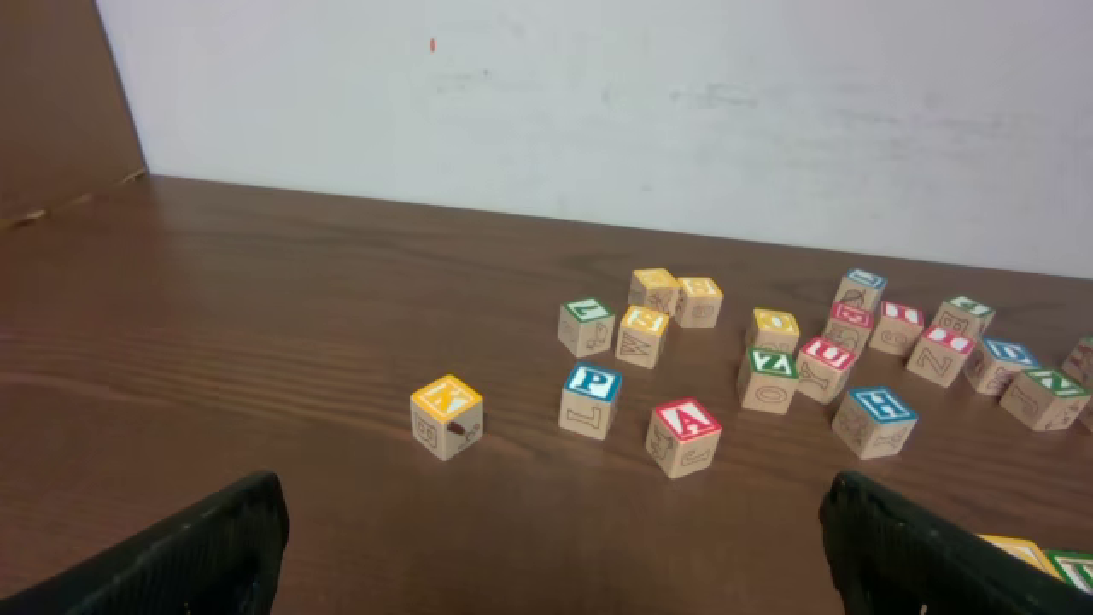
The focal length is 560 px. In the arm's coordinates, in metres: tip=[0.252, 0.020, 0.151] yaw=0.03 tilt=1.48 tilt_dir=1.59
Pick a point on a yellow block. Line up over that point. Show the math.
Yellow block: at (446, 398)
Where the gripper would land: below the image
Gap right in the image ≈ -0.046 m
Gap up in the image ≈ 0.176 m
Image right, in the arm's axes = (cos(yaw), sin(yaw)) = (cos(0.03), sin(0.03)) = (1.000, 0.030)
Image up, in the arm's axes = (-sin(yaw), cos(yaw)) = (-0.030, 1.000)
Move = gap right × image right + gap up × image up = -0.046 × (1.000, 0.030) + 0.176 × (-0.030, 1.000) = (-0.051, 0.175) m
Goal = tip + move = (0.252, 0.020) + (-0.051, 0.175) = (0.201, 0.195) m
Length of the move = √((-0.051)² + 0.175²) = 0.182 m
Already lined up (within 0.02 m)? 0.182 ≥ 0.02, so no
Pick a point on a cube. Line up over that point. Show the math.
Cube: at (875, 421)
Where the gripper would land: below the image
Gap right in the image ≈ 0.203 m
Gap up in the image ≈ 0.177 m
Image right, in the arm's axes = (cos(yaw), sin(yaw)) = (cos(0.03), sin(0.03)) = (1.000, 0.030)
Image up, in the arm's axes = (-sin(yaw), cos(yaw)) = (-0.030, 1.000)
Move = gap right × image right + gap up × image up = 0.203 × (1.000, 0.030) + 0.177 × (-0.030, 1.000) = (0.198, 0.183) m
Goal = tip + move = (0.252, 0.020) + (0.198, 0.183) = (0.450, 0.203) m
Length of the move = √(0.198² + 0.183²) = 0.270 m
Already lined up (within 0.02 m)? 0.270 ≥ 0.02, so no
